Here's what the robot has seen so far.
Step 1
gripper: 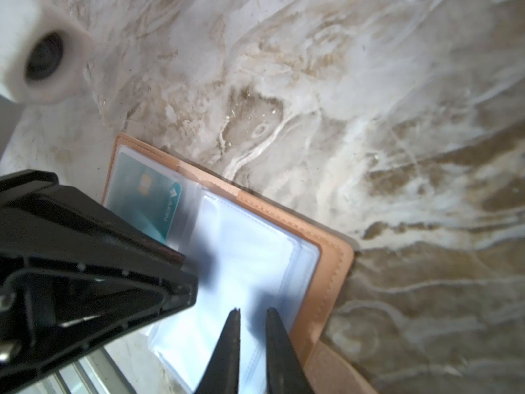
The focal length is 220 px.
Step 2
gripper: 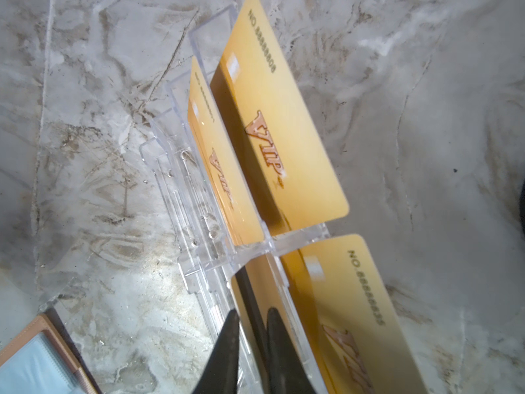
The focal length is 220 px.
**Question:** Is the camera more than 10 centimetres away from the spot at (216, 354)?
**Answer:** no

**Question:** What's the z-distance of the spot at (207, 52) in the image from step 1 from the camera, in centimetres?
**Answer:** 12.5 centimetres

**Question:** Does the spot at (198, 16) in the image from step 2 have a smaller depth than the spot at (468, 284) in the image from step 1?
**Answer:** no

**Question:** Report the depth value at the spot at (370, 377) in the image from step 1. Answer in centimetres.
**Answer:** 8.8 centimetres

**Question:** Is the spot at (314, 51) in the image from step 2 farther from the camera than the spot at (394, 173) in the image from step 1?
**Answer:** yes

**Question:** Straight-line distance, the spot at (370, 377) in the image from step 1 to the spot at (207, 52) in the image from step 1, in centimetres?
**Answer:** 16.6 centimetres

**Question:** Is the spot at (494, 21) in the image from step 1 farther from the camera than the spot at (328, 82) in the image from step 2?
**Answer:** no

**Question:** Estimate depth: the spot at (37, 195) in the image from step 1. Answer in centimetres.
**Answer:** 9.3 centimetres

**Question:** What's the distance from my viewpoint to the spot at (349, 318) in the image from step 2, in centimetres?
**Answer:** 8.1 centimetres

